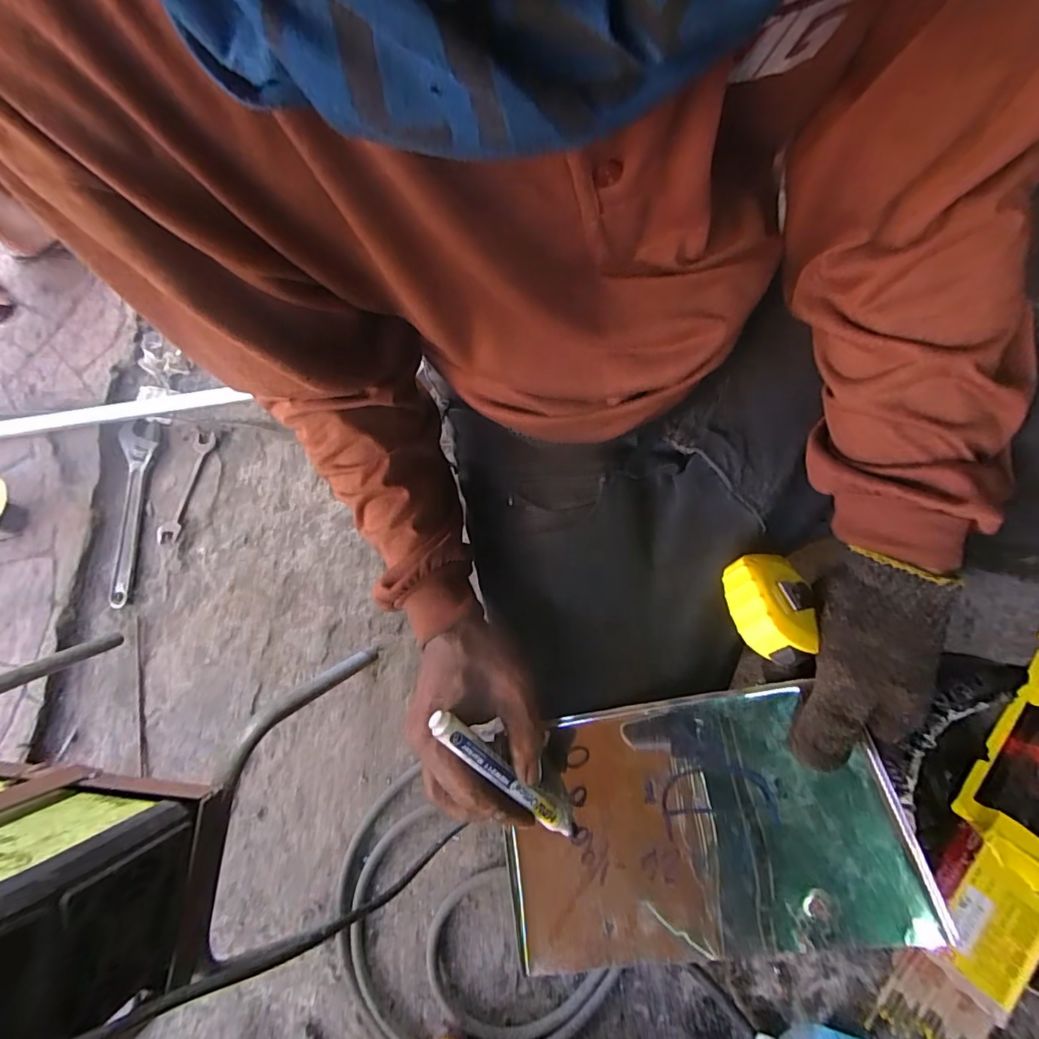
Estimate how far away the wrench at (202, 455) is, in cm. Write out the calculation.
Opposite edges: (210, 431), (163, 545)
Real size across the line of sight ≈ 18.8 cm
Size in the image = √((210 − 163)² + (545 − 431)²) = 123 px
Focal length ≈ 490 px
Depth = focal length × real size ÷ size in the image = 490 × 18.8 ÷ 123 = 74.9 cm
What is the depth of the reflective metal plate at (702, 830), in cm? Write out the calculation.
Opposite edges: (506, 858), (912, 830)
Real size across the line of sight ≈ 25.7 cm
Size in the image = √((912 − 506)² + (858 − 830)²) = 407 px
Depth = focal length × real size ÷ size in the image = 490 × 25.7 ÷ 407 = 30.9 cm
